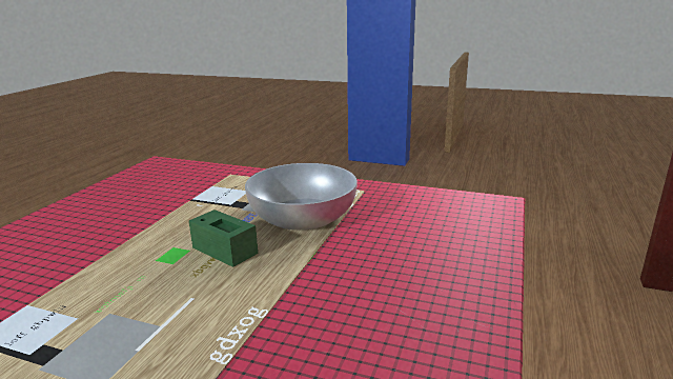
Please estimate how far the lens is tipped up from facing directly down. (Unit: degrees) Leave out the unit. 67
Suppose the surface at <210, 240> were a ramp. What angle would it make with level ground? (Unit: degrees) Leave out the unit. 90
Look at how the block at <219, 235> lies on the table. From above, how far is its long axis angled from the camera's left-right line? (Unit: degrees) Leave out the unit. 38
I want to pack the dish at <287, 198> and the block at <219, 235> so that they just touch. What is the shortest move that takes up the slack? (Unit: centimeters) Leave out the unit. 4
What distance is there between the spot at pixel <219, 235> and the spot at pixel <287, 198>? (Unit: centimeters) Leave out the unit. 18
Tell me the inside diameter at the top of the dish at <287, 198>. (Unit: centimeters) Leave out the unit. 14
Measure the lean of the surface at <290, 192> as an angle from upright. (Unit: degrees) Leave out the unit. 45
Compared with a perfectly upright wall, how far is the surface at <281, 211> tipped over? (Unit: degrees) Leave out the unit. 7
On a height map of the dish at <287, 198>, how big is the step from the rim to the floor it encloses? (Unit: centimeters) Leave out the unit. 5
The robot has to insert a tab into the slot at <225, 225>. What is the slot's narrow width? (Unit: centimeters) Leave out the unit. 2
